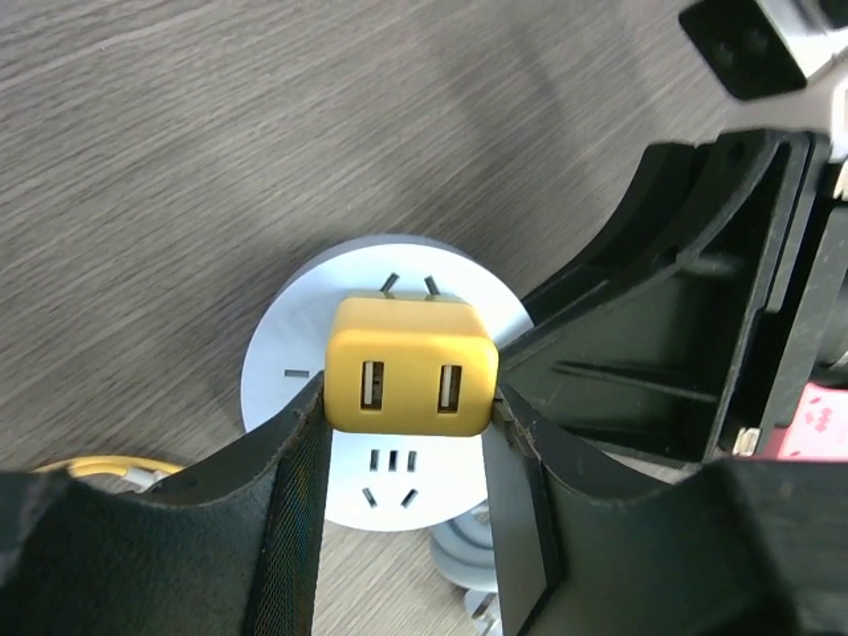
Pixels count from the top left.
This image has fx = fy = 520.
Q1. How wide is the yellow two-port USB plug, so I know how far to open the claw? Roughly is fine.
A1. 4 cm.

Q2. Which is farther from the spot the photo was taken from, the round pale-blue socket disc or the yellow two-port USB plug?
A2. The round pale-blue socket disc.

